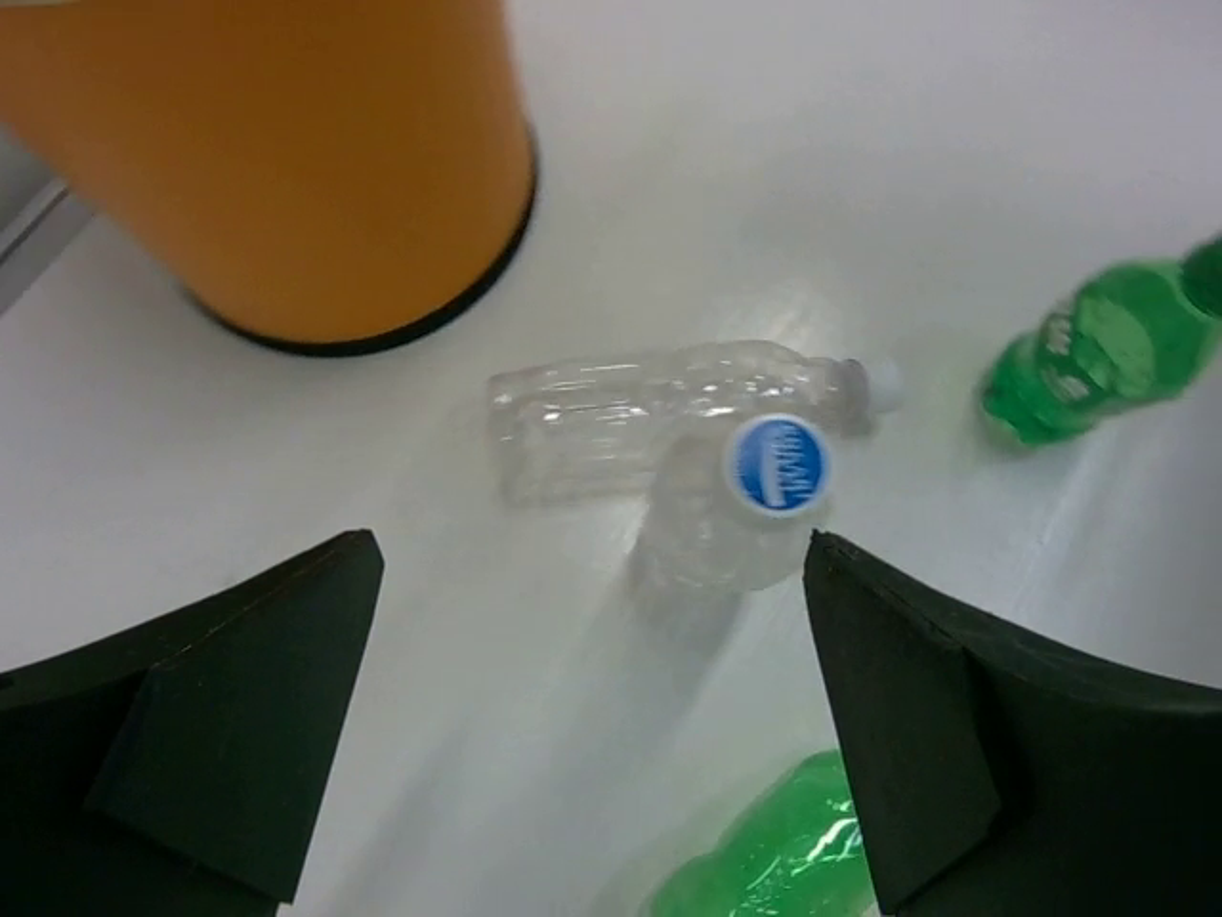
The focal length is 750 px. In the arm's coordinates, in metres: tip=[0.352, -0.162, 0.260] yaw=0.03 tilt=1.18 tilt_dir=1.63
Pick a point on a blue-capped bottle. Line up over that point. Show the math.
Blue-capped bottle: pixel (739, 488)
Going straight down, the gripper lands at: (632, 640)
Error right in the image ≈ 0.037 m
Error up in the image ≈ 0.025 m
Image right, in the arm's axes = (cos(yaw), sin(yaw)) = (cos(0.03), sin(0.03)) = (1.000, 0.030)
Image up, in the arm's axes = (-sin(yaw), cos(yaw)) = (-0.030, 1.000)
Move = error right × image right + error up × image up = 0.037 × (1.000, 0.030) + 0.025 × (-0.030, 1.000) = (0.036, 0.026) m
New position = tip + move = (0.352, -0.162) + (0.036, 0.026) = (0.388, -0.136) m
Length of the move = √(0.036² + 0.026²) = 0.044 m
Lined up before the move (within 0.02 m)? 0.044 ≥ 0.02, so no
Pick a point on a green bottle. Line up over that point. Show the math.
Green bottle: pixel (1131, 339)
Going straight down, the gripper lands at: (632, 640)
Error right in the image ≈ 0.218 m
Error up in the image ≈ 0.115 m
Image right, in the arm's axes = (cos(yaw), sin(yaw)) = (cos(0.03), sin(0.03)) = (1.000, 0.030)
Image up, in the arm's axes = (-sin(yaw), cos(yaw)) = (-0.030, 1.000)
Move = error right × image right + error up × image up = 0.218 × (1.000, 0.030) + 0.115 × (-0.030, 1.000) = (0.215, 0.122) m
New position = tip + move = (0.352, -0.162) + (0.215, 0.122) = (0.567, -0.040) m
Length of the move = √(0.215² + 0.122²) = 0.247 m
Lined up before the move (within 0.02 m)? 0.247 ≥ 0.02, so no
